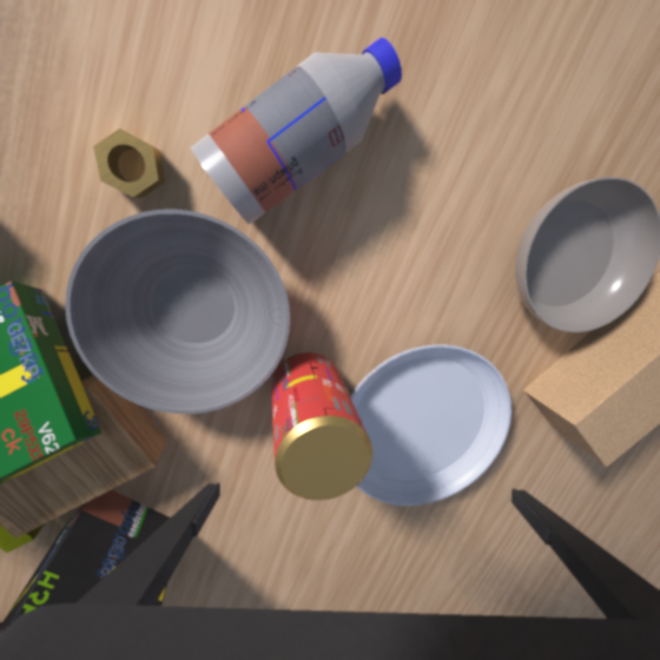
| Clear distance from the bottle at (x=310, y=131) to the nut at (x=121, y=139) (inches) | 1.1 inches |
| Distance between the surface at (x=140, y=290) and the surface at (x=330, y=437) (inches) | 7.5 inches |
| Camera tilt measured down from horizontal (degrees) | 70 degrees |
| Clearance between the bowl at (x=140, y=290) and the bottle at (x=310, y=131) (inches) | 0.3 inches |
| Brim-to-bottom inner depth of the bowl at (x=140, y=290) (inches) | 1.7 inches |
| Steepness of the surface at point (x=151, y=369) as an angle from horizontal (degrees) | 44 degrees |
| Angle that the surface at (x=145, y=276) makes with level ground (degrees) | 41 degrees |
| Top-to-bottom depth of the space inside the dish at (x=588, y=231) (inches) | 1.2 inches |
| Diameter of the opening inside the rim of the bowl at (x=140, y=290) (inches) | 5.9 inches |
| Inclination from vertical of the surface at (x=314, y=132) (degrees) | 71 degrees |
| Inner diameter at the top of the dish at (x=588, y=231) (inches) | 5.3 inches |
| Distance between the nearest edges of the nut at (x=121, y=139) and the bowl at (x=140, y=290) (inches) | 1.1 inches |
